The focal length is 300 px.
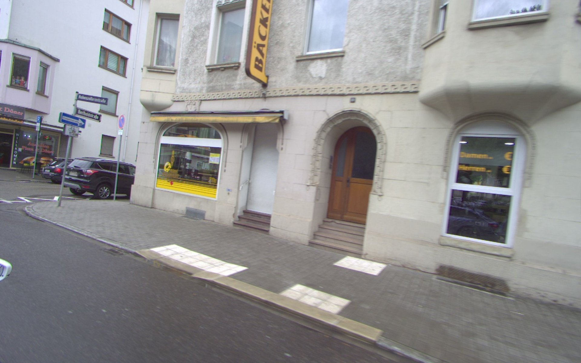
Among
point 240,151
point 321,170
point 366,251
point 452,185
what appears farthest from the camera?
point 240,151

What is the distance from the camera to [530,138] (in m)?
5.39

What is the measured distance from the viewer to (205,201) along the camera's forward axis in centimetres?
931

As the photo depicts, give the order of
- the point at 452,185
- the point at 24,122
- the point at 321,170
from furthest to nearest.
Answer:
the point at 24,122, the point at 321,170, the point at 452,185

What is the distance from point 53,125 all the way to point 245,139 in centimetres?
1752

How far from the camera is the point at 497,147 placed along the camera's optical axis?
31.1ft

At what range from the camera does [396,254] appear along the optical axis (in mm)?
6396

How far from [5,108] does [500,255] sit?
2454 centimetres

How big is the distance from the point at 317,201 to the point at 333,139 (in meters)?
1.64

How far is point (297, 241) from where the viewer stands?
7.55m

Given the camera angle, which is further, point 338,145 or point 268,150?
point 268,150

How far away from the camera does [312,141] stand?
7.53 meters

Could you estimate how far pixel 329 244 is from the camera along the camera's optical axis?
23.6ft

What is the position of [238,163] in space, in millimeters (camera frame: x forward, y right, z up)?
(8670, -1537, 720)

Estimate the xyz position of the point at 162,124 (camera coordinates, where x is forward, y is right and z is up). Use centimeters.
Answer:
(1048, -453, 219)

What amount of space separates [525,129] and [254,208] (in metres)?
6.71

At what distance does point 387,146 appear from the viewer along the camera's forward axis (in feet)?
21.6

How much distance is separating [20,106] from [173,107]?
604 inches

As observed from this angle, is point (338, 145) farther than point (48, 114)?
No

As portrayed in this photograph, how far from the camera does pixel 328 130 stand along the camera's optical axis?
7.45 meters

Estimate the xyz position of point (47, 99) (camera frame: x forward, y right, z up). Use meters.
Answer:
(19.45, -15.92, 5.62)

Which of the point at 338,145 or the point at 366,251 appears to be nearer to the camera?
the point at 366,251

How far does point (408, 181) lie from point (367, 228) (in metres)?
1.33
